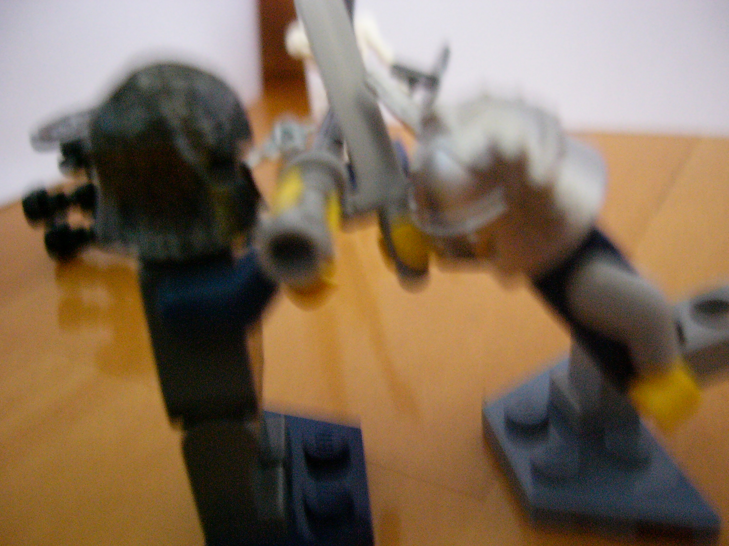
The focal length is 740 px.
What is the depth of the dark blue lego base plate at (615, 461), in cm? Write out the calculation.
Edge pixels: (561, 361), (706, 540)
True size ≈ 2.6 cm
Apparent size = √((706 − 561)² + (540 − 361)²) = 230 px
Depth = focal length × true size / apparent size = 740 × 2.6 / 230 = 8.4 cm
